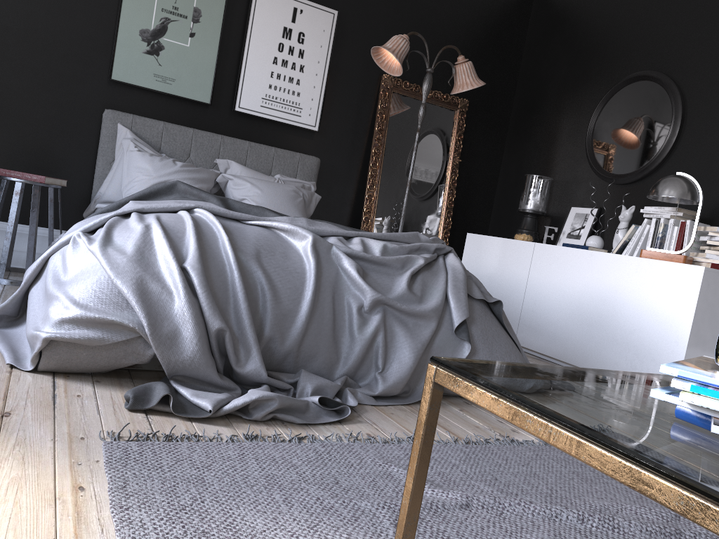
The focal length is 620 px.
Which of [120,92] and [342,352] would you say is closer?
[342,352]

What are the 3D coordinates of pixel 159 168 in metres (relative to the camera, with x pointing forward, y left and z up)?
(4.41, 1.42, 0.80)

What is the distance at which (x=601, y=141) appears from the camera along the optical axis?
534cm

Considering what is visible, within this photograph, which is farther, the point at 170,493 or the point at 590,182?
the point at 590,182

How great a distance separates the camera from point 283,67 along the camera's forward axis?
17.4 ft

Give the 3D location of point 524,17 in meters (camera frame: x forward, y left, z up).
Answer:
(6.38, -1.69, 2.72)

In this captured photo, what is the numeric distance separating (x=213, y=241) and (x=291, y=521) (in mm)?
1448

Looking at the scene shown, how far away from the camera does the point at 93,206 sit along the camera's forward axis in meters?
4.52

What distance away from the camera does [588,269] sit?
14.8 ft

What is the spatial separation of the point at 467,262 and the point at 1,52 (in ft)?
13.4

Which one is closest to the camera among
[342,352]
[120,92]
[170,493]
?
[170,493]

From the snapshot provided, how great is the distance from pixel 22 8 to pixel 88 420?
12.5 feet

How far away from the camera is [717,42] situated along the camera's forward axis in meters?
4.53

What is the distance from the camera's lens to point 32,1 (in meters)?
4.49

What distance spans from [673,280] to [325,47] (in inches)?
135

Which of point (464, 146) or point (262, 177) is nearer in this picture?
point (262, 177)

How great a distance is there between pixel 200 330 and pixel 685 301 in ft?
9.75

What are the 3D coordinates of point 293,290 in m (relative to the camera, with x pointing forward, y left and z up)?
(2.71, 0.29, -0.04)

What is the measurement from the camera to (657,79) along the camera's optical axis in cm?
489

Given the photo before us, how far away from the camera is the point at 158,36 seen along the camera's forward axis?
191 inches

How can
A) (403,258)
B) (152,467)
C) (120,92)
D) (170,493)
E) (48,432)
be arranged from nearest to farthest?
(170,493) < (152,467) < (48,432) < (403,258) < (120,92)

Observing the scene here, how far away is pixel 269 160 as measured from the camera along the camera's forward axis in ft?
17.3

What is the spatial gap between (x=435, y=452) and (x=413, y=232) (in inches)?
62.5
